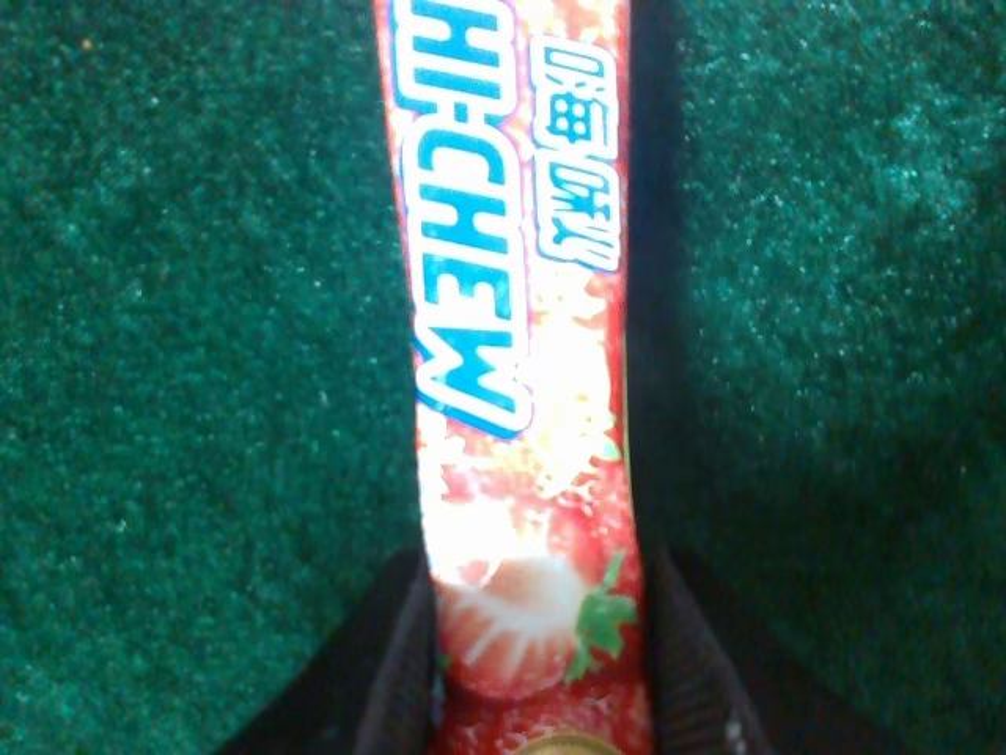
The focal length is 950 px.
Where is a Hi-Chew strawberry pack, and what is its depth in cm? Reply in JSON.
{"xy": [508, 93], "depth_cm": 10.7}
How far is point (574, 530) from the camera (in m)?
0.107
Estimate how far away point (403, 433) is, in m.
0.145
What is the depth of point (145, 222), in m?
0.144
